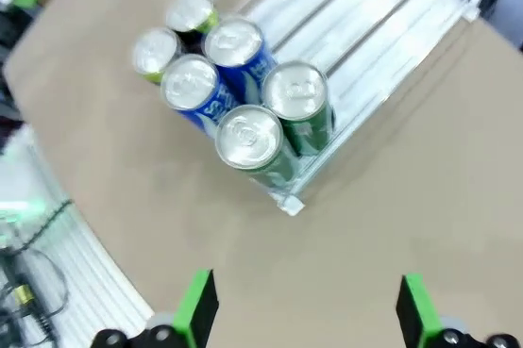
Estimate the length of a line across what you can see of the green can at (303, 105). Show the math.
Actual span ~ 4.4 cm
Edge pixels: (281, 120), (327, 90)
Apparent span = sqrt((327 - 281)**2 + (120 - 90)**2) = 55 px
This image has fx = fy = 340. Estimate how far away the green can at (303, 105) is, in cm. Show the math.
Depth = focal length * actual span / apparent span = 340 * 4.4 / 55 = 27.2 cm
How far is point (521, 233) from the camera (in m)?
0.35
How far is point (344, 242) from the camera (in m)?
0.38
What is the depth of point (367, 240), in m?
0.38
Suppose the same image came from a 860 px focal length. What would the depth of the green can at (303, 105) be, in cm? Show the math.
Depth = focal length * actual span / apparent span = 860 * 4.4 / 55 = 68.8 cm
